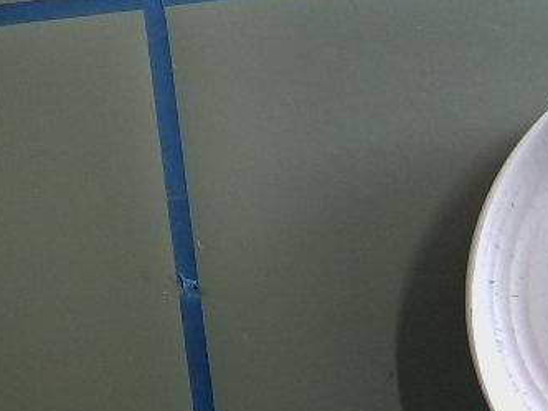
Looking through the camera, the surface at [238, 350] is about 365 mm away.
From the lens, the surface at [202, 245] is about 360 mm away.
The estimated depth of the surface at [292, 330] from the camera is 368 mm.
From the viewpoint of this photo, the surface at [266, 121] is 362 mm away.
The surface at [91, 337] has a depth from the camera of 353 mm.
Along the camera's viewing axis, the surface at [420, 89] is 373 mm out.
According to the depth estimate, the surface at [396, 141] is 372 mm from the camera.
